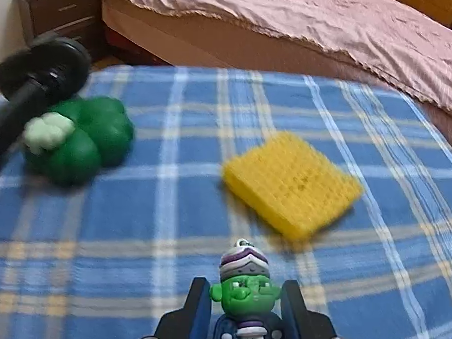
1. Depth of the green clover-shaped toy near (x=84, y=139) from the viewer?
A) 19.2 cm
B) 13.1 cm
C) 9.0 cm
A
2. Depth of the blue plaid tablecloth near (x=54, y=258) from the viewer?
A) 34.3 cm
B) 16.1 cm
B
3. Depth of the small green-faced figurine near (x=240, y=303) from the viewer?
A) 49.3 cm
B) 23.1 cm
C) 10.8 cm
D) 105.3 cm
C
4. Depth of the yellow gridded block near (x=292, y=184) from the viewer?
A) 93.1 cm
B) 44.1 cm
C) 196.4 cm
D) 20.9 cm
D
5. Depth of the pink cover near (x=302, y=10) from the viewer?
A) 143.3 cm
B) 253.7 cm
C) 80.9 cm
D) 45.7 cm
C
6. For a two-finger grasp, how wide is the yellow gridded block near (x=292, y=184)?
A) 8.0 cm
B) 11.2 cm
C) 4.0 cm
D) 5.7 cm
A
